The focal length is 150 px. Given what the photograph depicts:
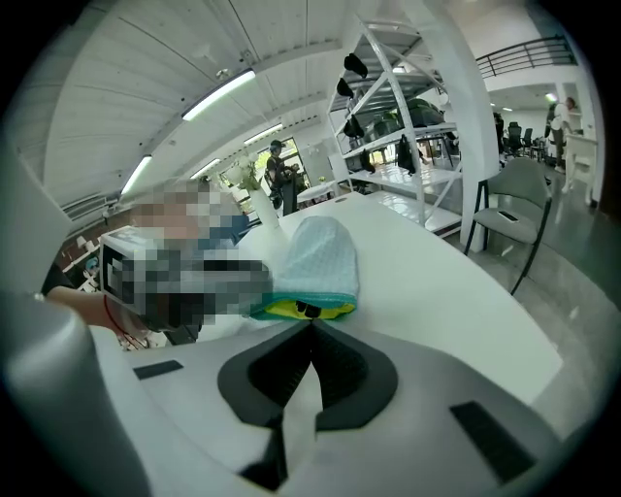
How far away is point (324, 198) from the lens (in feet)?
8.63

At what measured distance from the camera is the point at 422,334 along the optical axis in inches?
4.22

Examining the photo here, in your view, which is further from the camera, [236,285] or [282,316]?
[282,316]

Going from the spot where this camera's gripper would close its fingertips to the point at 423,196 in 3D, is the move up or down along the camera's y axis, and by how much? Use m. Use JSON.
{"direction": "up", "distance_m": 0.434}

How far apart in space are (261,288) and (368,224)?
0.28 metres

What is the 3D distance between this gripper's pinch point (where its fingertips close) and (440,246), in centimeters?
22.8

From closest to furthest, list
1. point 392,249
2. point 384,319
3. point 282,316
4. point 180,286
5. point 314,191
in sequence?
point 180,286 < point 384,319 < point 282,316 < point 392,249 < point 314,191

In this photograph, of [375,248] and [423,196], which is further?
[423,196]

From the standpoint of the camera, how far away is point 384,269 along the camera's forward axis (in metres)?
0.20

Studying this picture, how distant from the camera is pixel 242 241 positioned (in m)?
0.64

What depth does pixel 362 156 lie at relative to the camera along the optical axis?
144.1 cm

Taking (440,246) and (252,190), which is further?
(252,190)

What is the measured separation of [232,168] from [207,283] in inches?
19.08

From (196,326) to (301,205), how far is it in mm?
2615

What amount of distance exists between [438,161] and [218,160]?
6.00 m

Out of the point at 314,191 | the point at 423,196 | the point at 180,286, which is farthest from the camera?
the point at 314,191

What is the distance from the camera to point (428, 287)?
0.14 m

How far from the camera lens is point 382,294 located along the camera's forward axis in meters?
0.17

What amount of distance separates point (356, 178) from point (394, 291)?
7.680 ft

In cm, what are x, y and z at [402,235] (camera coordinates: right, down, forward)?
(16.9, -2.4, 25.0)

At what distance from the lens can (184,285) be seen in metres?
0.11

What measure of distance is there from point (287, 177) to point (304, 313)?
1156mm

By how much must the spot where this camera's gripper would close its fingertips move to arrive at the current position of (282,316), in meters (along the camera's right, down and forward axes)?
(-0.028, 0.030, 0.060)

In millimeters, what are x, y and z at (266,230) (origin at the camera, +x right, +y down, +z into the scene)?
(-202, -80, 637)

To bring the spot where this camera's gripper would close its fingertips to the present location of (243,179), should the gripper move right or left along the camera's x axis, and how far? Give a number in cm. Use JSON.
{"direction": "left", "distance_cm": 23.6}

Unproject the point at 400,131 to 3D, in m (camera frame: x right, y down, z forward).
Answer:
(0.610, -0.805, 0.762)

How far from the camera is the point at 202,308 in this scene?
12.5 centimetres
